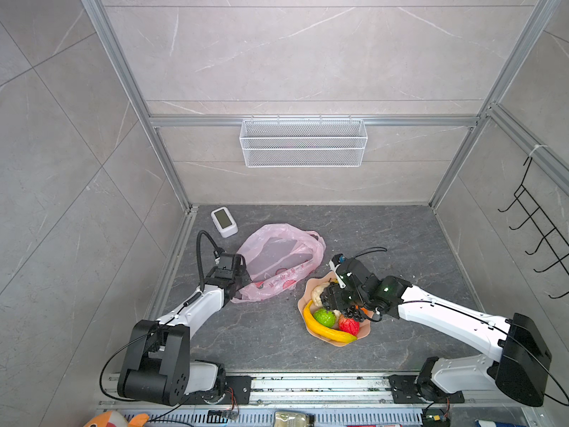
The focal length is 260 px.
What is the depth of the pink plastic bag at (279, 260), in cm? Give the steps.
Physical size ≈ 26.4 cm
Opposite edges: (275, 296), (283, 224)
Size in the image = √((283 - 275)² + (296 - 224)²) = 72 px
Distance from the camera = focal length · physical size / size in the image = 260 · 26.4 / 72 = 95.3 cm
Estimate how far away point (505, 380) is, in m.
0.437
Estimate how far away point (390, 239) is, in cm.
110.7
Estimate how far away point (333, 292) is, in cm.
71.0
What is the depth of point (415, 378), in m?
0.765
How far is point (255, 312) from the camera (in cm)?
90.5
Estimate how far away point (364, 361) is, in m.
0.804
